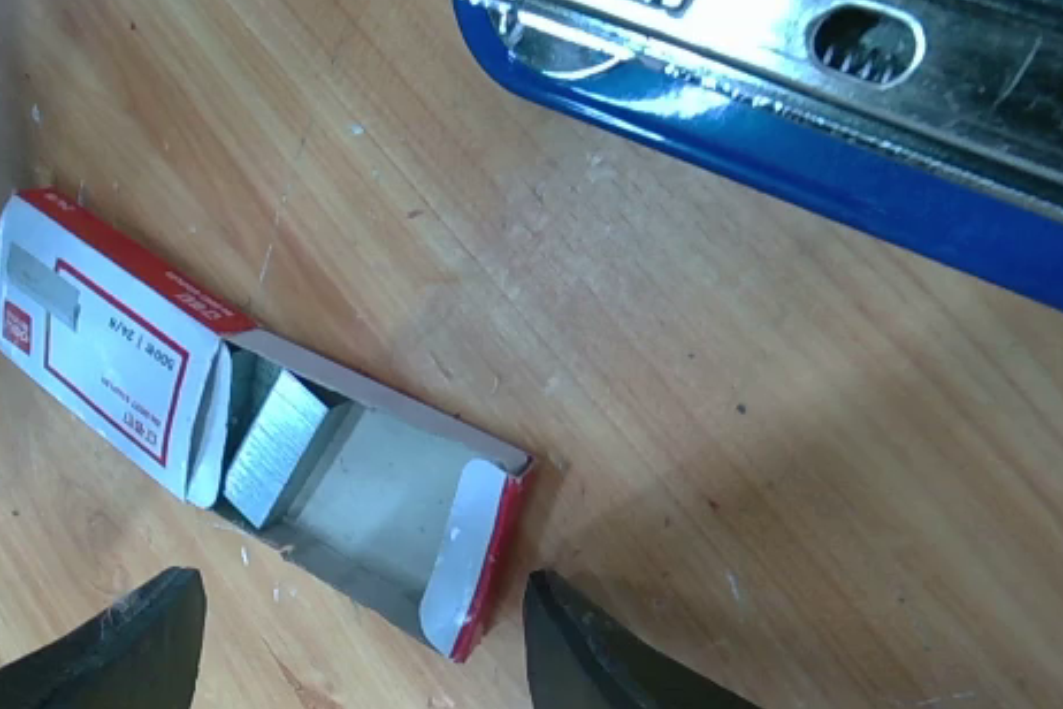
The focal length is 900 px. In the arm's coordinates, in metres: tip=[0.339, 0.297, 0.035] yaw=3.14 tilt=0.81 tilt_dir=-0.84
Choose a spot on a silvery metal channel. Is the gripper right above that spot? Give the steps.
Silvery metal channel: at (992, 77)
Where the gripper would land: (406, 565)
Gap right in the image ≈ 0.077 m
Gap up in the image ≈ 0.073 m
Image right, in the arm's axes = (cos(yaw), sin(yaw)) = (cos(3.14), sin(3.14)) = (-1.000, 0.002)
Image up, in the arm's axes = (-sin(yaw), cos(yaw)) = (-0.002, -1.000)
Move = gap right · image right + gap up · image up = 0.077 · (-1.000, 0.002) + 0.073 · (-0.002, -1.000) = (-0.077, -0.073) m
Target = tip + move = (0.339, 0.297) + (-0.077, -0.073) = (0.262, 0.224) m
Length of the move = √((-0.077)² + (-0.073)²) = 0.106 m
Lined up (within 0.02 m)? 0.106 ≥ 0.02, so no
